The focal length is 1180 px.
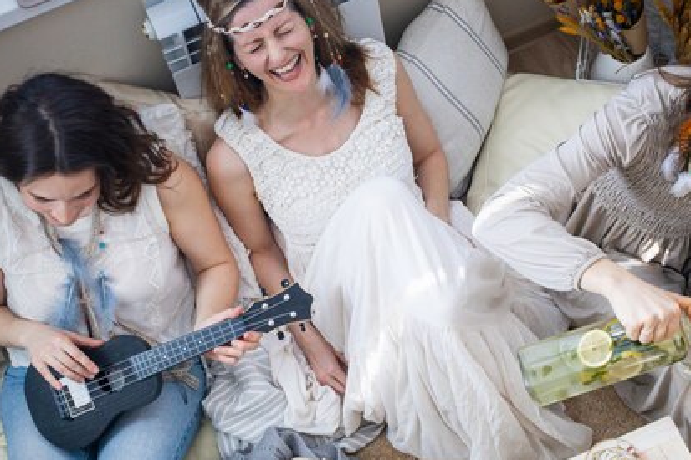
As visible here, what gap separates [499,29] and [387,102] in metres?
0.71

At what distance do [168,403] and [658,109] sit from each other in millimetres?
1044

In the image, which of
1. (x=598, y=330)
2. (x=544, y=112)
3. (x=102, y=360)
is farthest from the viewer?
(x=544, y=112)

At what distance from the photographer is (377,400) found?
224 cm

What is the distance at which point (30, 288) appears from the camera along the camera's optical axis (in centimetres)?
218

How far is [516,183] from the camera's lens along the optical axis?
1983mm

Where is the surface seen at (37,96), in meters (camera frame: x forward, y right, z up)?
(1.98, -0.51, 0.22)

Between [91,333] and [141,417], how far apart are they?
0.62 feet

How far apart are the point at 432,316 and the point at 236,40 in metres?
0.60

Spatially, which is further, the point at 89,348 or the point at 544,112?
the point at 544,112

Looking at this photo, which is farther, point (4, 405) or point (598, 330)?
point (4, 405)

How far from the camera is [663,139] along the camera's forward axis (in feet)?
6.57

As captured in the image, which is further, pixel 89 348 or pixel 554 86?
pixel 554 86

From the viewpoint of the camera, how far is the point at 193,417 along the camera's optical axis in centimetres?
227

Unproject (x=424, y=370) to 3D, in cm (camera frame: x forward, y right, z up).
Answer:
(215, 14, -26)

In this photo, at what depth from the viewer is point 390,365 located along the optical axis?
7.12ft

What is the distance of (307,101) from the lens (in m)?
2.27

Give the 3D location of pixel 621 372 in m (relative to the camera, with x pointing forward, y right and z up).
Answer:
(1.85, 0.44, -0.22)

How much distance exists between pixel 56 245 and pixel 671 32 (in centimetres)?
146

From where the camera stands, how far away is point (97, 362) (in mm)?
2151

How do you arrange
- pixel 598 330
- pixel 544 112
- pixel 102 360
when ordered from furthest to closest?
pixel 544 112
pixel 102 360
pixel 598 330

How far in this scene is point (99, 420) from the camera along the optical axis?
214cm

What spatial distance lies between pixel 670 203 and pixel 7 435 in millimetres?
1295
